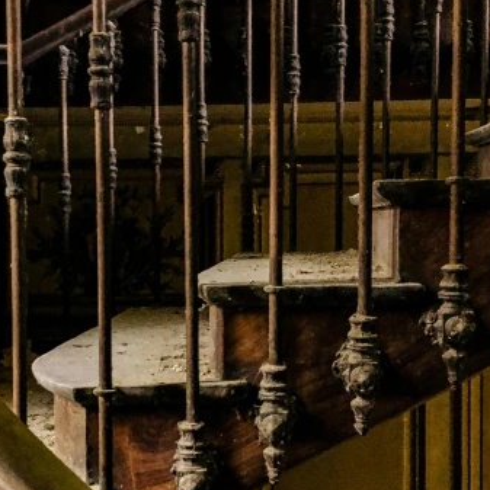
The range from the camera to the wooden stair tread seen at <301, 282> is 120.5 centimeters.
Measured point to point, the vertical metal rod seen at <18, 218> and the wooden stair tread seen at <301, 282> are 37.6 centimeters apart.
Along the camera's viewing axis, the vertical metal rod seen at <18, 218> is 110.7 centimeters out.
